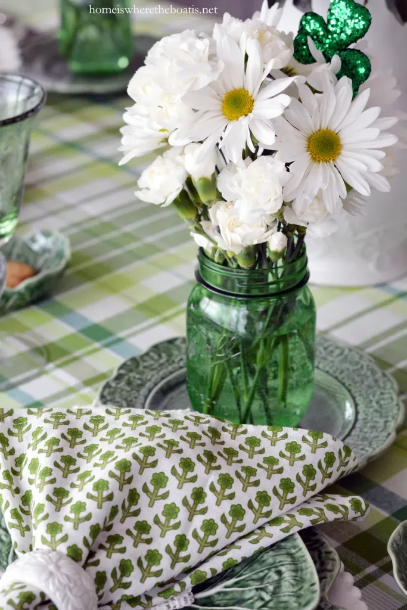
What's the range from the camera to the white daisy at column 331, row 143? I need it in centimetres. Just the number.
75.4

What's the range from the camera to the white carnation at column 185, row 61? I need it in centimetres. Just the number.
73.6

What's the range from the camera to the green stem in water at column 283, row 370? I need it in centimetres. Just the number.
83.6

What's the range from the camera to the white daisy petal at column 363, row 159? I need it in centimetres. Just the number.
74.8

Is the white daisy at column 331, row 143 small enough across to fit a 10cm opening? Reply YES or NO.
YES

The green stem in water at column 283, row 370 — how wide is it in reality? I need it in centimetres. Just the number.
0.7

